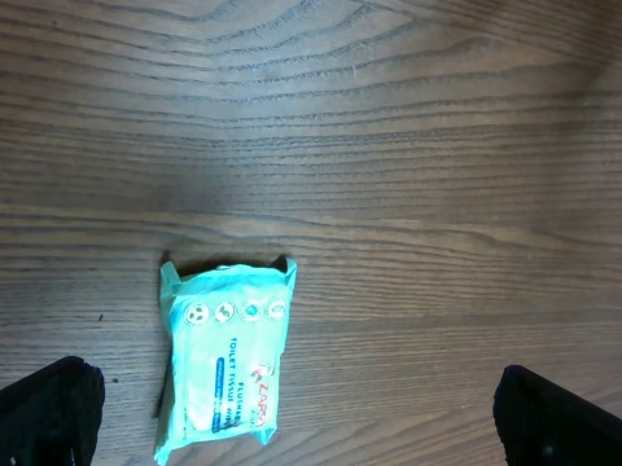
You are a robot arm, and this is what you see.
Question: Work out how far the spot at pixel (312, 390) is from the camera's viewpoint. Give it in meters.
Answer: About 0.299 meters.

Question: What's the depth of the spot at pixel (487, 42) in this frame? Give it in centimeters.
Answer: Roughly 26.2 centimeters.

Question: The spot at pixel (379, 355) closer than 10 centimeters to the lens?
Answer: No

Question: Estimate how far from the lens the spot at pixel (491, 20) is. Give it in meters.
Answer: Roughly 0.258 meters from the viewpoint.

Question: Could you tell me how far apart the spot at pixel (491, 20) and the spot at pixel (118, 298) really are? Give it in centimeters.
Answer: approx 27.4 centimeters

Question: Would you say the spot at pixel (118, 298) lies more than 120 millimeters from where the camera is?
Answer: Yes

